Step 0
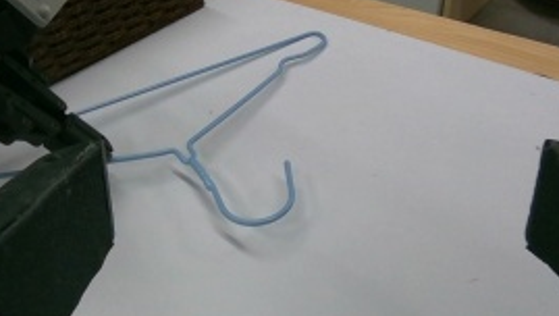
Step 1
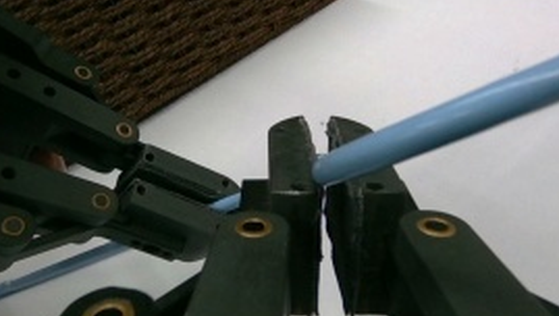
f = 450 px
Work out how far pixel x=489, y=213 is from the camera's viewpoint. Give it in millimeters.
It's 191 mm away.
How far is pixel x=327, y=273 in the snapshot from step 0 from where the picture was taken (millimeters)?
Roughly 264 mm from the viewpoint.
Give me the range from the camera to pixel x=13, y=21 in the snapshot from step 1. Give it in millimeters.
Roughly 122 mm.
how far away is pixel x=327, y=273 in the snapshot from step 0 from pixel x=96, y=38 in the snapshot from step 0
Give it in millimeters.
It comes to 342 mm.
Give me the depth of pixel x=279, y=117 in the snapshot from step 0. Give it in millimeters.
Somewhere near 372 mm.
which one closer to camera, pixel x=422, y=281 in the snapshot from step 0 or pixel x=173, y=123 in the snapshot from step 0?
Pixel x=422, y=281 in the snapshot from step 0, it seems.
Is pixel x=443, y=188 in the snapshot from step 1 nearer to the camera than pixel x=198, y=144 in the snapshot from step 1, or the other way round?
Pixel x=443, y=188 in the snapshot from step 1 is the nearer one.
